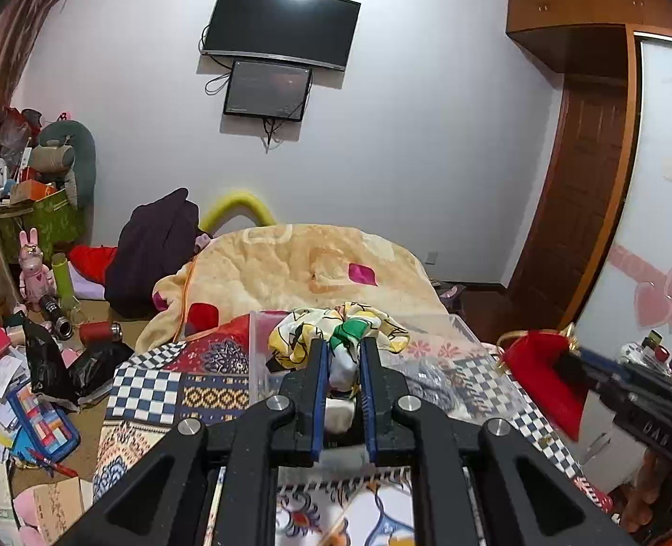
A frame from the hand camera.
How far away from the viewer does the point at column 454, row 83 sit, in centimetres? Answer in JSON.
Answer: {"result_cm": 141.0}
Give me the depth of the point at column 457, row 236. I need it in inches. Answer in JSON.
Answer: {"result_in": 76.8}
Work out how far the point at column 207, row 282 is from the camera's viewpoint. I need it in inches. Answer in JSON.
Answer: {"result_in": 26.5}
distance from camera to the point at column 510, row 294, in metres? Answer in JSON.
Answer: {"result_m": 2.190}
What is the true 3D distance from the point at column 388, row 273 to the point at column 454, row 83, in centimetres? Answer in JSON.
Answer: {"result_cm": 140.8}
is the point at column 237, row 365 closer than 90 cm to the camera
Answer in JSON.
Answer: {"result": true}
